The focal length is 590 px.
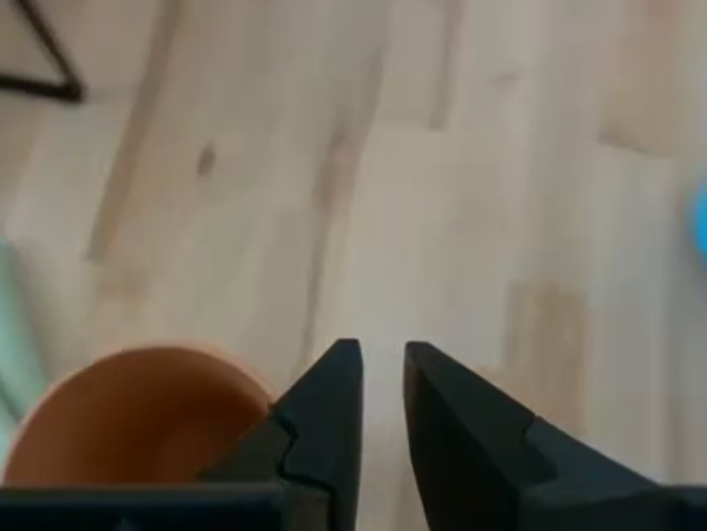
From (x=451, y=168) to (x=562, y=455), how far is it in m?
0.278

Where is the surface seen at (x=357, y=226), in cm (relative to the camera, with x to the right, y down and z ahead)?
(0.2, -2.1, 31.5)

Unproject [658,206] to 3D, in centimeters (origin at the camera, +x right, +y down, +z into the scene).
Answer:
(17.1, -3.3, 33.6)

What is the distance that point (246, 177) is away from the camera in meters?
0.317

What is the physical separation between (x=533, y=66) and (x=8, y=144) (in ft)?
0.990

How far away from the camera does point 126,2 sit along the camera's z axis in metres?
0.339

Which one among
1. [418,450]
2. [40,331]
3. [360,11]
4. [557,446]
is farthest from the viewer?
[360,11]

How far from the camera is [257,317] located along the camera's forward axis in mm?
297

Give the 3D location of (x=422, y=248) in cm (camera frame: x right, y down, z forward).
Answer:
(3.6, -0.9, 31.6)

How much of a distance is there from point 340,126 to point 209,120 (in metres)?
0.073

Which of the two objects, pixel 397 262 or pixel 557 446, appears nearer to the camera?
pixel 557 446

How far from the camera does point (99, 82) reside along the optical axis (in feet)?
1.062

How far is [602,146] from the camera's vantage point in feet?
1.126

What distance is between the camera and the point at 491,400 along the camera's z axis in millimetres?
80

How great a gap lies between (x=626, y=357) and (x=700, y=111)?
0.161 meters

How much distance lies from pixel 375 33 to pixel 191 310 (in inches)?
7.64

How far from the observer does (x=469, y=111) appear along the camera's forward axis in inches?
13.42

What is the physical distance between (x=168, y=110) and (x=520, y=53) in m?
0.210

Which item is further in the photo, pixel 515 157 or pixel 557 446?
pixel 515 157

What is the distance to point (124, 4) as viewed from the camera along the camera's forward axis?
1.112 ft

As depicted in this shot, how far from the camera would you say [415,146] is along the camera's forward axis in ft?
1.088

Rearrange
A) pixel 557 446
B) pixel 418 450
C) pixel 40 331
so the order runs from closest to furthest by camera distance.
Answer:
pixel 557 446
pixel 418 450
pixel 40 331
